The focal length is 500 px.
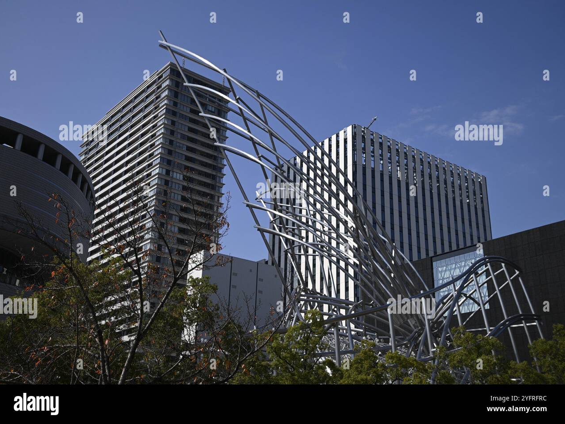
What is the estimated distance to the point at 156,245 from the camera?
236ft

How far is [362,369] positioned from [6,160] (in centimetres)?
4002

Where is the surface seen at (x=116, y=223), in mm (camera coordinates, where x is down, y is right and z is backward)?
(387, -5460, -16507)

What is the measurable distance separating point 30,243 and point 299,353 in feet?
125

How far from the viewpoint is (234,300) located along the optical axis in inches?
2964

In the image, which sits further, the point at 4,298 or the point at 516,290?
the point at 4,298

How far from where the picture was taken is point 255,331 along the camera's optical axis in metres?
19.7

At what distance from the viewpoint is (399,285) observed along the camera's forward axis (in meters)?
19.6

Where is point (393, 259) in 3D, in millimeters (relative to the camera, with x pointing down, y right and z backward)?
(1909, 4473, -20348)

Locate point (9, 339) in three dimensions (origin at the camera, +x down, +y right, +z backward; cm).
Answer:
(539, -1152, -2121)

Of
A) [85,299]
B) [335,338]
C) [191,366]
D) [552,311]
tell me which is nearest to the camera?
[85,299]

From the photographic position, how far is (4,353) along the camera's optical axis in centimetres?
2140

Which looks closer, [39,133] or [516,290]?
[516,290]

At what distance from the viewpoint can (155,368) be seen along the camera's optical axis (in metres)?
18.7

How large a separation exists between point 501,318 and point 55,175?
4081cm

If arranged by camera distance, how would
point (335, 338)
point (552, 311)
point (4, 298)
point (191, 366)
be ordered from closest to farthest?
point (335, 338) < point (191, 366) < point (552, 311) < point (4, 298)

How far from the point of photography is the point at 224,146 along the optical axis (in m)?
20.8

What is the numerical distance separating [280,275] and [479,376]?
9739 millimetres

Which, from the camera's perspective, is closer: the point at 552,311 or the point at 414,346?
the point at 414,346

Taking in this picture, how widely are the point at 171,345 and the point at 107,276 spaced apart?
4.80 metres

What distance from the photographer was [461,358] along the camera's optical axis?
1604 cm

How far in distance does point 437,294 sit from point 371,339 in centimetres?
1875

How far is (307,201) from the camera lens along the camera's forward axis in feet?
69.4
